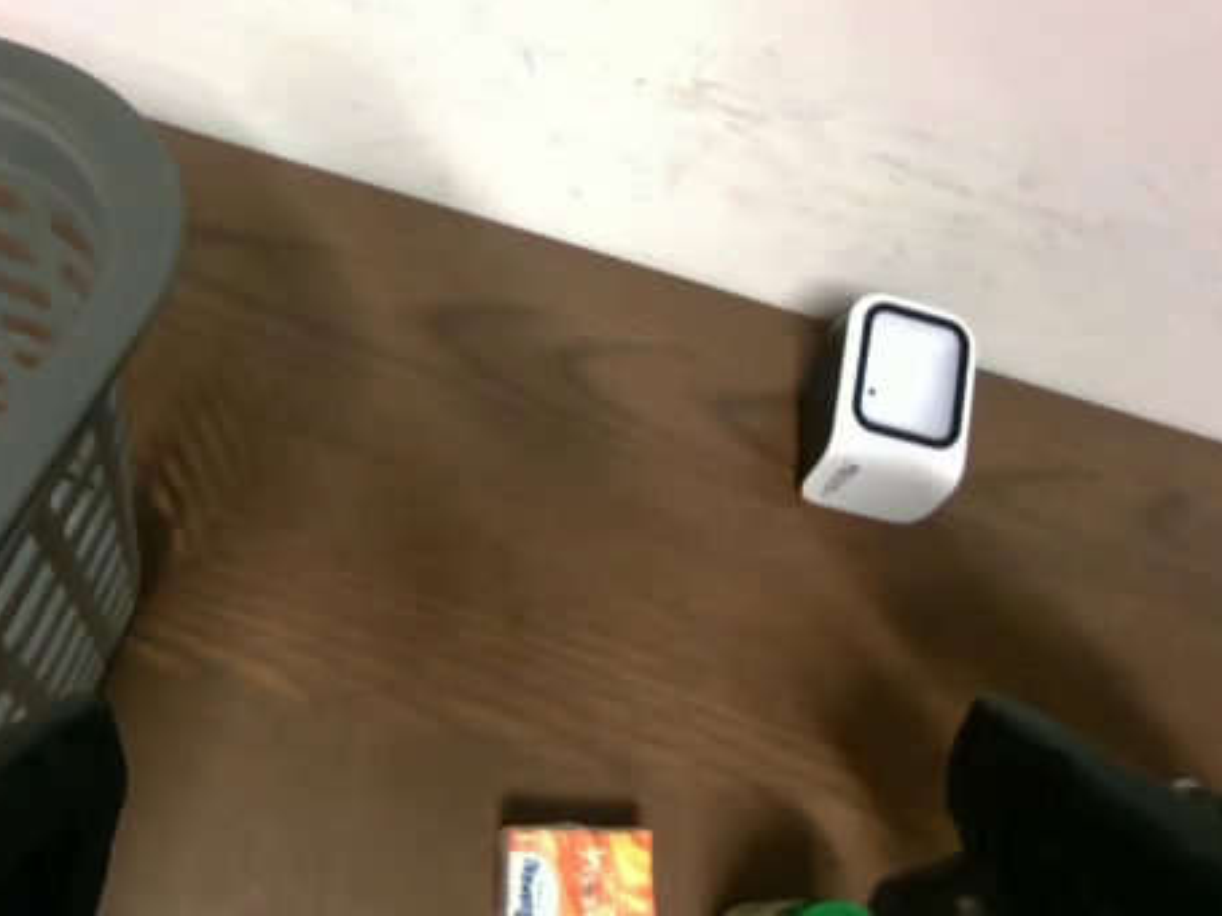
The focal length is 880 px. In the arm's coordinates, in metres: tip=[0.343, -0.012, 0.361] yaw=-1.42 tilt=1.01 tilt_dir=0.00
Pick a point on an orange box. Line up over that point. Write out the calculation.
Orange box: pixel (581, 871)
Going straight down, the gripper lands at: (341, 901)
Gap right in the picture: about 0.107 m
Gap up in the picture: about 0.013 m
Picture right, in the arm's axes = (cos(yaw), sin(yaw)) = (cos(-1.42), sin(-1.42)) = (0.150, -0.989)
Picture up, in the arm's axes = (-sin(yaw), cos(yaw)) = (0.989, 0.150)
Move = gap right * picture right + gap up * picture up = 0.107 * (0.150, -0.989) + 0.013 * (0.989, 0.150) = (0.029, -0.104) m
Target = tip + move = (0.343, -0.012) + (0.029, -0.104) = (0.372, -0.116) m
Length of the move = sqrt(0.029^2 + (-0.104)^2) = 0.108 m
Lined up before moving (within 0.02 m)? 0.108 >= 0.02, so no
